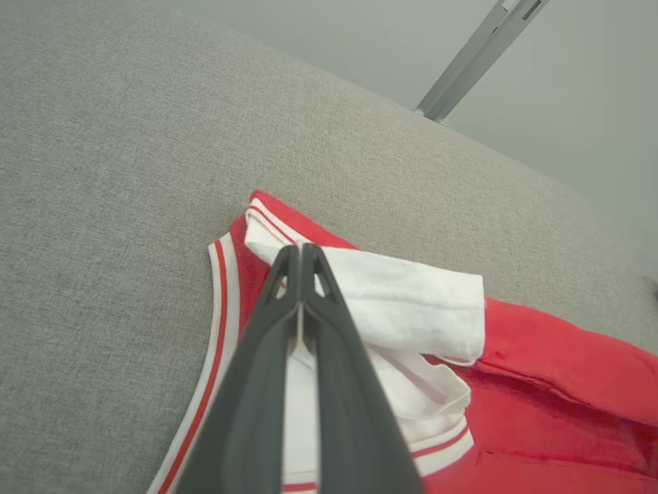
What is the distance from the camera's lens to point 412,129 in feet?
1.308

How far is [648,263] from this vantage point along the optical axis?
0.506 m

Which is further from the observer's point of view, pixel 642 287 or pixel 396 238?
pixel 642 287

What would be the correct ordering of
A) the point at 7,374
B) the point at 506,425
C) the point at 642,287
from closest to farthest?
the point at 7,374, the point at 506,425, the point at 642,287

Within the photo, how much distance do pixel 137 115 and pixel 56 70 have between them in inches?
2.91

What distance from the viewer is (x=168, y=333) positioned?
0.561ft

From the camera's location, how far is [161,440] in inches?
5.99

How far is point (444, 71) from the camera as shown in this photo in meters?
0.687

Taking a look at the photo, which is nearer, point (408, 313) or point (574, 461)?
point (408, 313)

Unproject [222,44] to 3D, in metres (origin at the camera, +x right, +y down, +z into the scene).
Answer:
(-0.109, -0.209, 0.326)

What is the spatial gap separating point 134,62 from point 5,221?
0.568 feet

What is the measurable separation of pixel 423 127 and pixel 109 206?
0.358m

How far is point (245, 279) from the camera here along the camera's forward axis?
7.86 inches

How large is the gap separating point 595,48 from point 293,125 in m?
0.683

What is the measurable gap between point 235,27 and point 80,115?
1.705 ft

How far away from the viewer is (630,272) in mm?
454

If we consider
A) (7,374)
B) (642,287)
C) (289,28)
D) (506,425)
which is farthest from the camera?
(289,28)

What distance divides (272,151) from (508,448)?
264mm

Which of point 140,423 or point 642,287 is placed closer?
point 140,423

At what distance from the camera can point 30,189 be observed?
0.171 m

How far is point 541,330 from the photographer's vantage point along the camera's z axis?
0.259 meters

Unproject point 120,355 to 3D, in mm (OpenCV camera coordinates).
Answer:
(-104, 54, 157)

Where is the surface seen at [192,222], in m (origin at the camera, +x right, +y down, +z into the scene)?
(-0.087, -0.015, 0.205)
